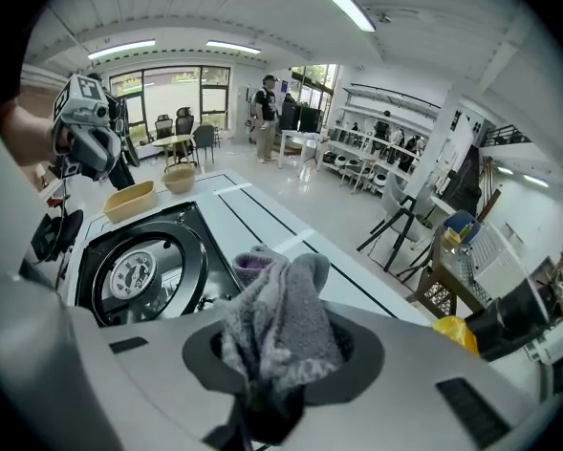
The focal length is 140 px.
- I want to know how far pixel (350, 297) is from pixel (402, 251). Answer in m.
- 1.90 metres
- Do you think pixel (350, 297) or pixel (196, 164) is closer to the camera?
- pixel (350, 297)
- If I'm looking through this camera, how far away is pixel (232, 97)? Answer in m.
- 3.62 metres
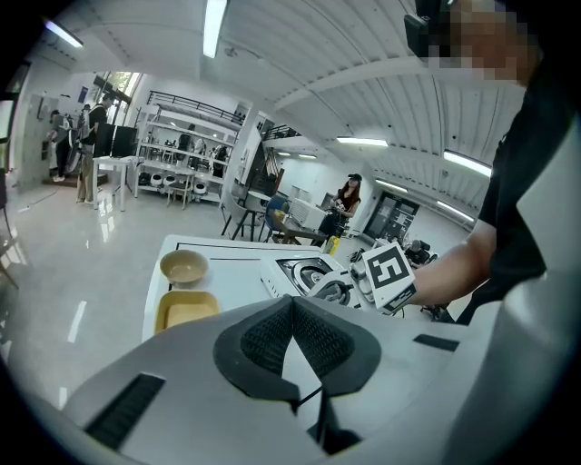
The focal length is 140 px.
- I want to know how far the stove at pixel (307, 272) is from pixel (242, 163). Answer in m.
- 6.53 metres
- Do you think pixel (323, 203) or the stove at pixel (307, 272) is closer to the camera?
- the stove at pixel (307, 272)
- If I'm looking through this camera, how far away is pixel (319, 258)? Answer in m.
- 0.55 metres
